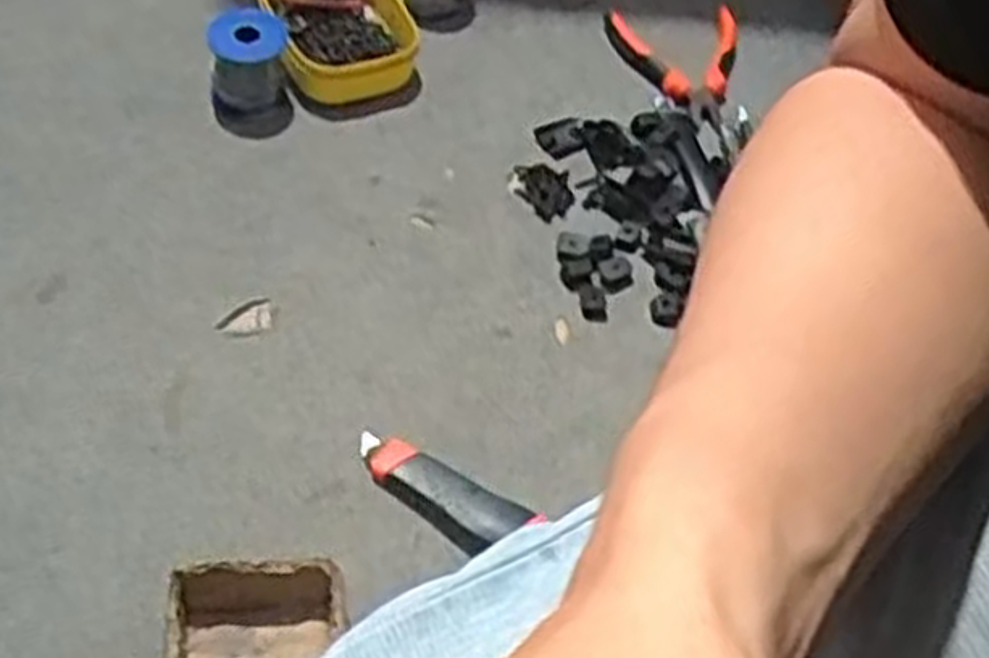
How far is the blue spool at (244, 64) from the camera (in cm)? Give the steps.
Edge pixels: (245, 5), (252, 137)
Physical size ~ 10.6 cm
Apparent size = sqrt((252 - 245)**2 + (137 - 5)**2) = 132 px
Focal length ~ 1250 px
Distance from the camera = focal length * physical size / apparent size = 1250 * 10.6 / 132 = 100.4 cm
